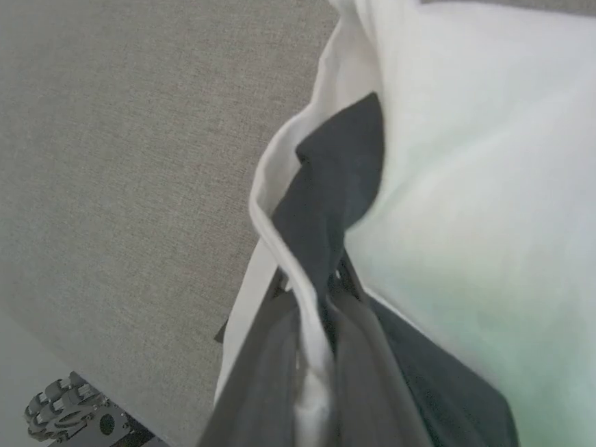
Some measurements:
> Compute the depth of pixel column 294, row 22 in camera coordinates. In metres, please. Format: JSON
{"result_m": 0.188}
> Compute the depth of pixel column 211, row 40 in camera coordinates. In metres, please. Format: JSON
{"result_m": 0.206}
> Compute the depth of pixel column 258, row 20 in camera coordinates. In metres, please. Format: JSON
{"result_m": 0.197}
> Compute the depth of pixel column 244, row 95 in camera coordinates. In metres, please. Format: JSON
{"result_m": 0.188}
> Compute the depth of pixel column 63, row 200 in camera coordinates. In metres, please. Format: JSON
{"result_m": 0.230}
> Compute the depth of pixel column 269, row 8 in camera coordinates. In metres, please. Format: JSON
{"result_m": 0.196}
